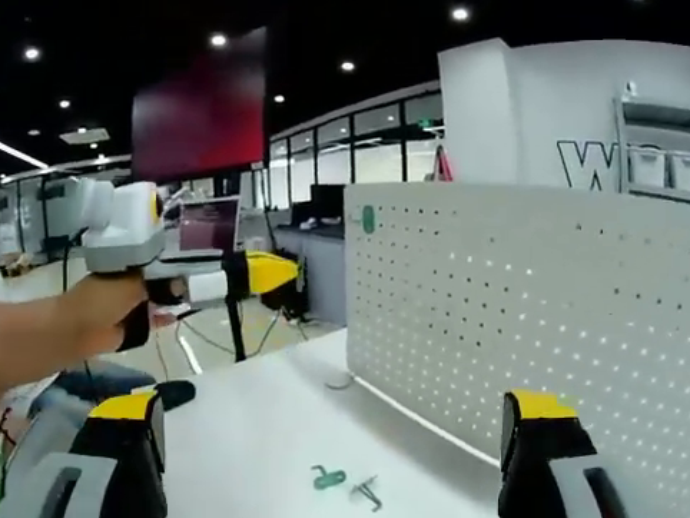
I'd like to know the distance between the white table at pixel (256, 461) and the spare green hook at pixel (327, 478). -> 0.111 metres
how far between the surface at (334, 265) and the surface at (241, 365) -> 1.881 metres
What's the depth to the plate at pixel (557, 318)? -> 0.255 metres
